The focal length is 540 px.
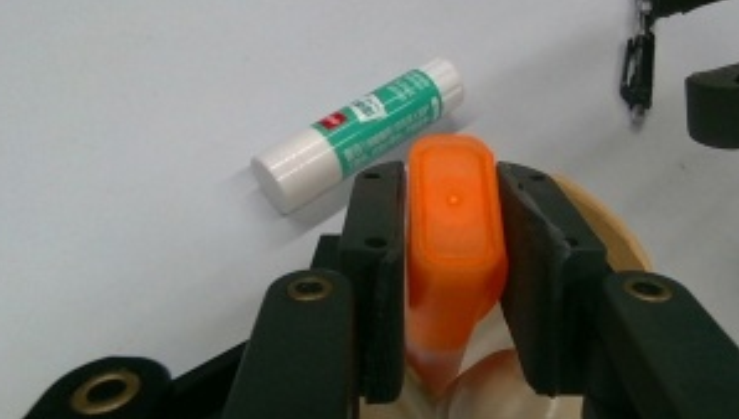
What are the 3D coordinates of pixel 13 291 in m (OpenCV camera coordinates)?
(-0.122, 0.028, 0.196)

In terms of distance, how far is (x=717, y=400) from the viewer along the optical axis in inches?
2.04

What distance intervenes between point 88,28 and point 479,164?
0.732 feet

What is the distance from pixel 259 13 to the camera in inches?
10.67

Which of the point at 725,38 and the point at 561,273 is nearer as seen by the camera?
the point at 561,273

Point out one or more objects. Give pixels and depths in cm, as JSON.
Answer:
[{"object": "orange marker", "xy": [452, 231], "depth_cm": 9.4}]

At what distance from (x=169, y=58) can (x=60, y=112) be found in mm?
51

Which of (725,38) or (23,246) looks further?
(725,38)

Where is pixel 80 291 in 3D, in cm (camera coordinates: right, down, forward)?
(-10.1, 2.9, 19.8)

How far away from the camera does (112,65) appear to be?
0.246 metres

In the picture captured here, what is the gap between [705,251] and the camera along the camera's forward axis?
0.765 ft

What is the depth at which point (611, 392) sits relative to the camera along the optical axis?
0.235 feet

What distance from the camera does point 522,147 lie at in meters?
0.249

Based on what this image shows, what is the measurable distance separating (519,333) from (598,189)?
0.174 metres

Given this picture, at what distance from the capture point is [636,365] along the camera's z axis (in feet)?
0.200

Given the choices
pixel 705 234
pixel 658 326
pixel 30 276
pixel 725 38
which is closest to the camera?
pixel 658 326

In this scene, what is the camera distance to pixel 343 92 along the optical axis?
0.253m

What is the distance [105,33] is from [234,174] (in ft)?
0.318
